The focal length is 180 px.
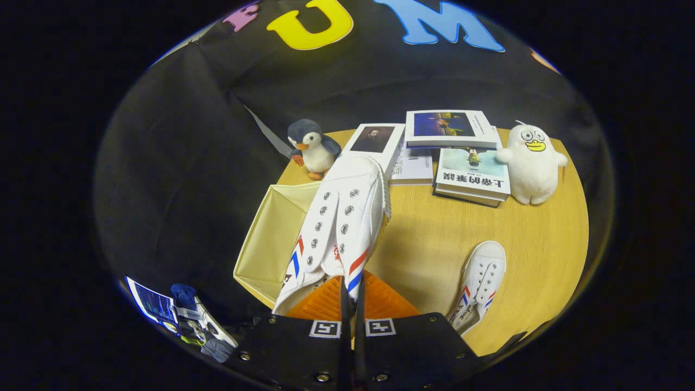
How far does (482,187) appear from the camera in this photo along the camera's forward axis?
295mm

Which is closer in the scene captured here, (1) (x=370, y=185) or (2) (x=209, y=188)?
(1) (x=370, y=185)

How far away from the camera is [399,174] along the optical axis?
17.48 inches

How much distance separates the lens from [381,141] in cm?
48.7

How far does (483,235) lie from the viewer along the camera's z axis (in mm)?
309

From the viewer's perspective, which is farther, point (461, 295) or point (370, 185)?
point (461, 295)

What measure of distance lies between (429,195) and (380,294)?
37.0 centimetres

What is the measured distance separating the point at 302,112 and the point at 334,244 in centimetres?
83.3

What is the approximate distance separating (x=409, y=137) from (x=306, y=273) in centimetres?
41.6

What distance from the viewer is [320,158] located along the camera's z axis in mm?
522

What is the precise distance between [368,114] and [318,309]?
75.4 cm

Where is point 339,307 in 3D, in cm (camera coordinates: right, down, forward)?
(-0.9, 7.0, 8.7)

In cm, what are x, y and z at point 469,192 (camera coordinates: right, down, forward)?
(24.8, -2.5, 32.5)

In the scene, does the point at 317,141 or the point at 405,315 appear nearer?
the point at 405,315

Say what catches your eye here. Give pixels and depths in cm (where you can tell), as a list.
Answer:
- white duck-faced plush (531, 163)
- white canvas shoe (342, 222): 13.7 cm
- round wooden table (434, 245): 34.8 cm
- penguin plush (313, 146): 47.9 cm
- open cream storage box (271, 239): 39.8 cm

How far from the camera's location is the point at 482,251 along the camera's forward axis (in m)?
0.259

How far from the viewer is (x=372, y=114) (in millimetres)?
649

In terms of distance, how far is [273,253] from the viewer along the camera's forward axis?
401mm
